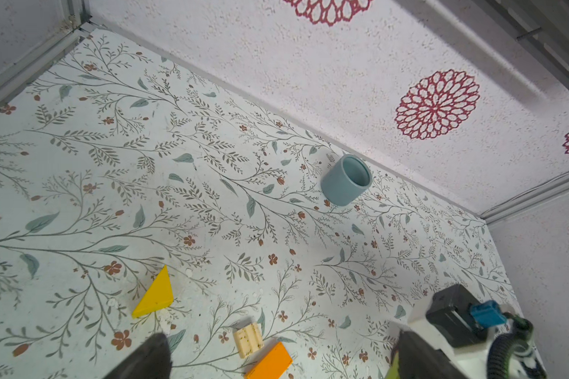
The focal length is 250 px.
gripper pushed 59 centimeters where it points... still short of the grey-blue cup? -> no
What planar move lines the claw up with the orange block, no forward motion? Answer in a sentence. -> Shift 2.0 centimeters left and 21.8 centimeters down.
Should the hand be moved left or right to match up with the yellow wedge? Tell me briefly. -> Left, judging by the image.
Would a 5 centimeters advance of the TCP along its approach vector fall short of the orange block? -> yes
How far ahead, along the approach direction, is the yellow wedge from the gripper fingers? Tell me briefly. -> Estimated 14.5 centimeters.
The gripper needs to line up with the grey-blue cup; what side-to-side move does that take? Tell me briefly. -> Just about 11.4 centimeters right.
